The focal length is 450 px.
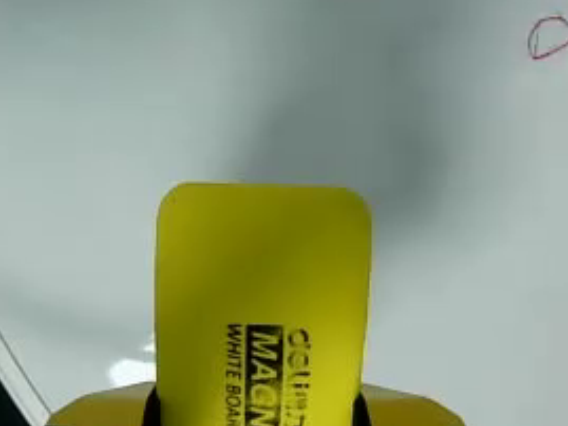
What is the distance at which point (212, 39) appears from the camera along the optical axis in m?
0.20

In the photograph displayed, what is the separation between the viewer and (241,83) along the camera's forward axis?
0.20 metres

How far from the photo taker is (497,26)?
0.21 meters

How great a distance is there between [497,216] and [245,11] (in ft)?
0.53

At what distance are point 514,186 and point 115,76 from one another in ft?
0.68

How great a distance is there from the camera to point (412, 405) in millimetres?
87

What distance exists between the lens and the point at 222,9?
0.20m

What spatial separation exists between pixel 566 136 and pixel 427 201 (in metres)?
0.10

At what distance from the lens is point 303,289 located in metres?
0.09

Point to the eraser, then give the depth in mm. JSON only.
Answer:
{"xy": [264, 317], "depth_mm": 89}

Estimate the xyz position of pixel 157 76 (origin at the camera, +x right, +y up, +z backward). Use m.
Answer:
(-0.059, 0.064, -0.197)

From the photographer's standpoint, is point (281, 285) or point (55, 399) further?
point (55, 399)

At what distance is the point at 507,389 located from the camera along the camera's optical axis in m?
0.21

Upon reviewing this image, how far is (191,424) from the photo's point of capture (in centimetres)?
8.6

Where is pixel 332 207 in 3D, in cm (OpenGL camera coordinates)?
(1.0, 0.1, -9.3)

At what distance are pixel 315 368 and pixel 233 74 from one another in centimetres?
14.9

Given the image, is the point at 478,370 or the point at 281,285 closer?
the point at 281,285
